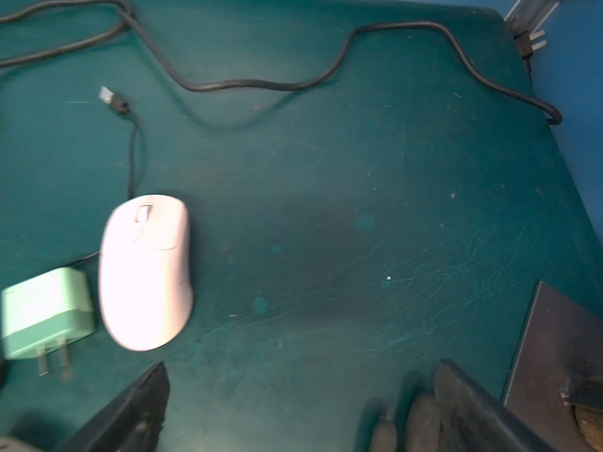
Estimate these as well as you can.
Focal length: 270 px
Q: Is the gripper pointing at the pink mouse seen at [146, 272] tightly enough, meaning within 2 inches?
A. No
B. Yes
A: A
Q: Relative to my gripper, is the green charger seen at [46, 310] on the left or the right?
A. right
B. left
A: B
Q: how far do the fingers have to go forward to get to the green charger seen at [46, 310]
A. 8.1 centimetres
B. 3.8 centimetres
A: A
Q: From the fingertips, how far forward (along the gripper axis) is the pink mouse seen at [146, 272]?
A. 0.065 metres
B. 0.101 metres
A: B
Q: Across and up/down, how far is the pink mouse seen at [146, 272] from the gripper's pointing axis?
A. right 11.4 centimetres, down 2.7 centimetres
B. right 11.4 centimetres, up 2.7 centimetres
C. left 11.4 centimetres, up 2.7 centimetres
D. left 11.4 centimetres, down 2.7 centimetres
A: D
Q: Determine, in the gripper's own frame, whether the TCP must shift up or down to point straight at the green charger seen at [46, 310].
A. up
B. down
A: B
